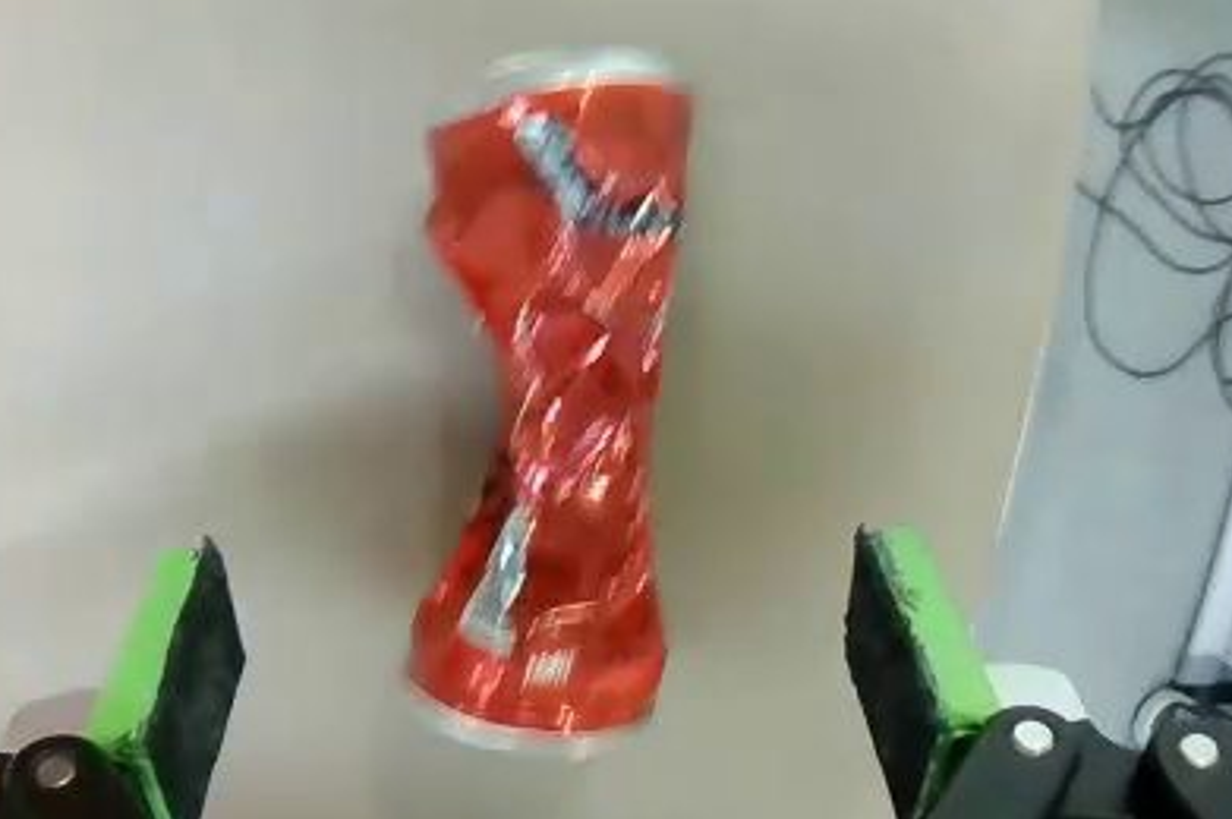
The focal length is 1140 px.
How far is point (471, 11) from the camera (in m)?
0.242
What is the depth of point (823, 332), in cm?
25.2
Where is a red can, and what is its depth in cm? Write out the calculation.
Pixel: (562, 404)
Opposite edges: (529, 734), (563, 74)
Span in the image = sqrt((563 - 529)**2 + (734 - 74)**2) = 661 px
Physical span ~ 11.9 cm
Depth = focal length * physical span / span in the image = 1140 * 11.9 / 661 = 20.5 cm
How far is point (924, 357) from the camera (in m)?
0.254
